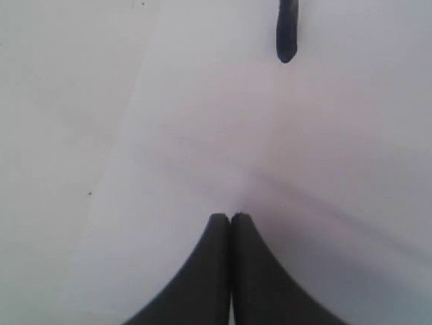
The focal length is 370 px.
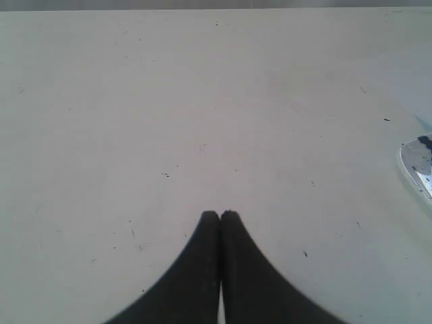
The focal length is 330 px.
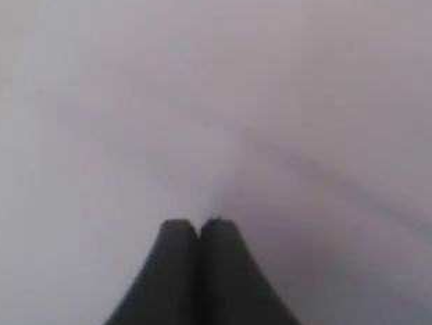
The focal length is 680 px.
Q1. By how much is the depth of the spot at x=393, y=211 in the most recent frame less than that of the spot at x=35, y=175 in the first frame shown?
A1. 0.8 inches

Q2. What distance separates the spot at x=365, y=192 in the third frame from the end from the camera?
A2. 5.4 inches

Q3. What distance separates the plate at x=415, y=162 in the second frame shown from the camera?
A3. 12.7 inches

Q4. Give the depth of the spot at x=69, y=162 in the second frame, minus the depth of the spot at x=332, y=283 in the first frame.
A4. 8.5 inches

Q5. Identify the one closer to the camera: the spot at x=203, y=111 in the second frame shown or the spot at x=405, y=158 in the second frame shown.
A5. the spot at x=405, y=158 in the second frame shown

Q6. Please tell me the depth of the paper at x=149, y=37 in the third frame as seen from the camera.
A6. 6.2 inches

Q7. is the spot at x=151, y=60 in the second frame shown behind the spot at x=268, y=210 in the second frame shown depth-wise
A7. yes

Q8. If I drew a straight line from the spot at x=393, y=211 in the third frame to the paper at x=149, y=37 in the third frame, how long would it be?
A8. 2.6 inches

